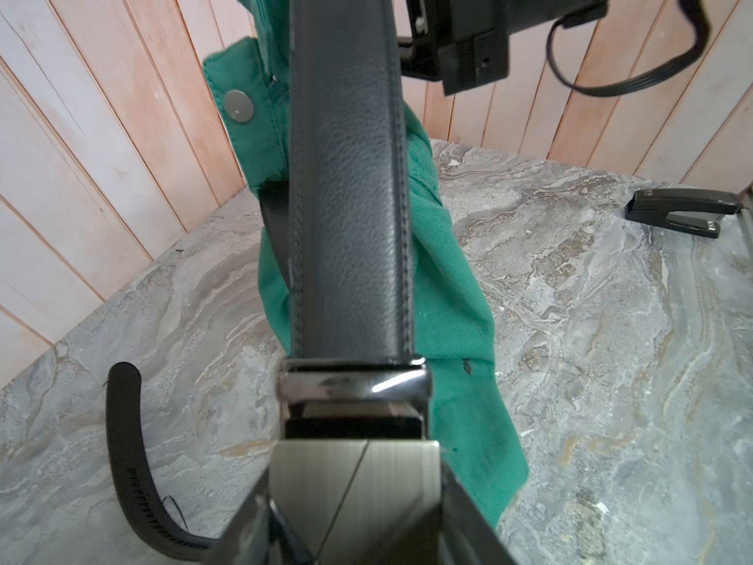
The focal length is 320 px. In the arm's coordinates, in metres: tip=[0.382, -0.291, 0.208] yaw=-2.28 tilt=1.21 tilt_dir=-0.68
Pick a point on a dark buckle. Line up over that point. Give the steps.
Dark buckle: at (354, 470)
Going straight down, the gripper lands at: (378, 545)
Gap right in the image ≈ 0.003 m
Gap up in the image ≈ -0.009 m, ignoring height (the point only appears above the landing spot because of the viewpoint)
Image right, in the arm's axes = (cos(yaw), sin(yaw)) = (cos(-2.28), sin(-2.28)) = (-0.651, -0.759)
Image up, in the arm's axes = (-sin(yaw), cos(yaw)) = (0.759, -0.651)
Move = gap right × image right + gap up × image up = 0.003 × (-0.651, -0.759) + (-0.009) × (0.759, -0.651) = (-0.009, 0.004) m
Goal = tip + move = (0.382, -0.291) + (-0.009, 0.004) = (0.373, -0.287) m
Distance to move = √((-0.009)² + 0.004²) = 0.010 m
Already lined up (within 0.02 m)? 0.010 < 0.02, so yes
